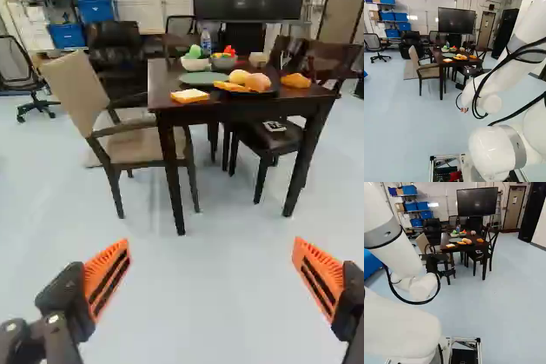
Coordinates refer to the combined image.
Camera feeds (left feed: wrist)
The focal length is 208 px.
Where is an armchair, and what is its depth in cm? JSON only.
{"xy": [138, 148], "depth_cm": 113.4}
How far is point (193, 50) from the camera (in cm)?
115.3
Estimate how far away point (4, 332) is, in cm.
9.7
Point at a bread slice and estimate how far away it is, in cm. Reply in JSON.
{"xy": [188, 96], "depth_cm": 76.9}
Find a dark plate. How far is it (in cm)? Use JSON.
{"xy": [271, 93], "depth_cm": 83.4}
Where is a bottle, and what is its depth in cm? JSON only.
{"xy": [207, 44], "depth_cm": 126.2}
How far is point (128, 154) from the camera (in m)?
1.098
